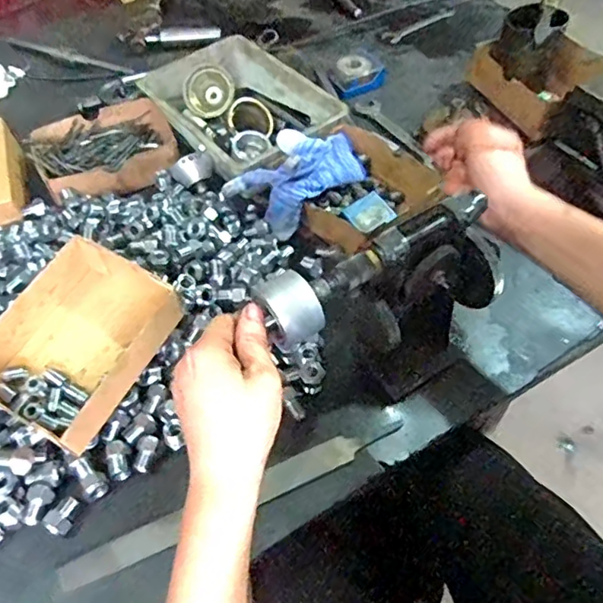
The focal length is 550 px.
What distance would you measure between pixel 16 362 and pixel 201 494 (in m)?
0.261

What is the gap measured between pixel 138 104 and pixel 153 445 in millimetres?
493

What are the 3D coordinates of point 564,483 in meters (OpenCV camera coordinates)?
(0.511, 0.357, 1.107)

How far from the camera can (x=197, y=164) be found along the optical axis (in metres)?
0.676

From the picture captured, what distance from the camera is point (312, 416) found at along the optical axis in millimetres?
490

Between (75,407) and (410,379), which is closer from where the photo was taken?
(75,407)

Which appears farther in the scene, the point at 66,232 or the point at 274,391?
the point at 66,232

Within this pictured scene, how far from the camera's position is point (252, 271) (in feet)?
1.826

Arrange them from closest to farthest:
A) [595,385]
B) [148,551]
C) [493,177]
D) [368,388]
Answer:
1. [148,551]
2. [493,177]
3. [368,388]
4. [595,385]

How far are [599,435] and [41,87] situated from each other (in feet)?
3.922

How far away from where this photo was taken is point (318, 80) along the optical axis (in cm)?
83.0

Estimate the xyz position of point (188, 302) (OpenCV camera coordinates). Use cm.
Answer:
(-11.2, 0.1, 53.4)

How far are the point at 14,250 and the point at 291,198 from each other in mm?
310

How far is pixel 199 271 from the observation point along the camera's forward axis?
1.820ft

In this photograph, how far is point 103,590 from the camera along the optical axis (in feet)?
1.294

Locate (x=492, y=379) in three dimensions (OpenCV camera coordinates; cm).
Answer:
(17.8, 7.3, 52.9)

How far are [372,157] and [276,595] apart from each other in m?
0.504

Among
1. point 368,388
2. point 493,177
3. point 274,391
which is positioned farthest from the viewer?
point 368,388

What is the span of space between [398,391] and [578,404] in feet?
2.615

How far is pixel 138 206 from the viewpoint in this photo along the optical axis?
0.628 m

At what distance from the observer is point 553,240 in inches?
17.87

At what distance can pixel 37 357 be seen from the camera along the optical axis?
1.561 feet

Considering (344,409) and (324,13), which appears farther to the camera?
(324,13)
